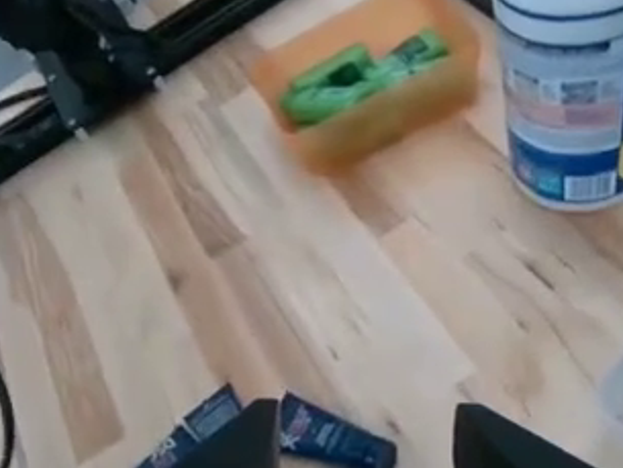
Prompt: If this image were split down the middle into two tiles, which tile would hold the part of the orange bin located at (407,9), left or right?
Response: Right

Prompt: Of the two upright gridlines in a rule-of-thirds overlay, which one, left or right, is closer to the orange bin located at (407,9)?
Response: Right

